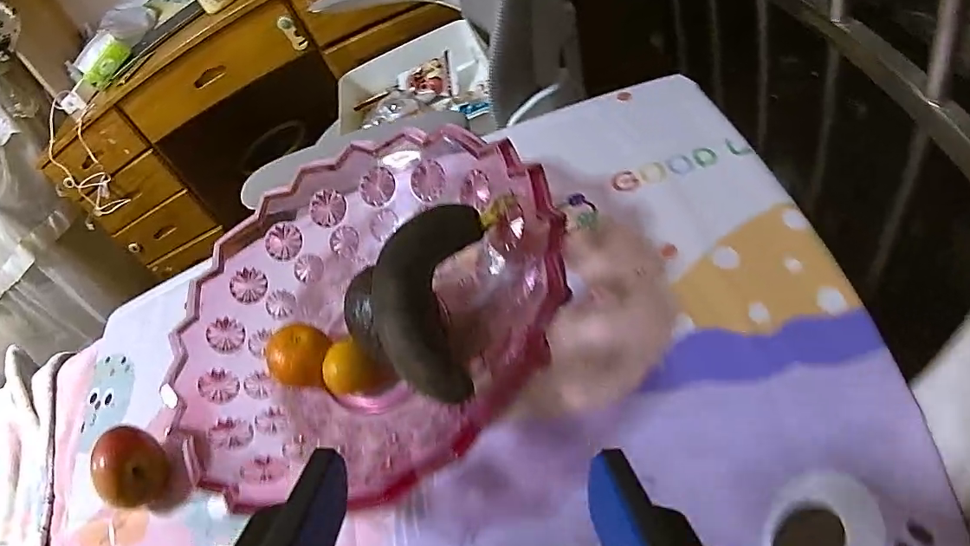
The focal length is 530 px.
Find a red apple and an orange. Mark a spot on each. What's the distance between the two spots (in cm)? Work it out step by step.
Red apple: pixel (130, 469), depth: about 32.5 cm
Orange: pixel (294, 355), depth: about 33.2 cm
Difference across the image: about 16.3 cm
Depth difference = 33.2 - 32.5 = 0.7 cm
Total distance = sqrt(difference across the image^2 + depth difference^2) = sqrt(16.3^2 + 0.7^2) = 16.3 cm
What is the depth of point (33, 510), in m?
0.601
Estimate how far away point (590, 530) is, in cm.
24.9
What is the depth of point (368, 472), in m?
0.250
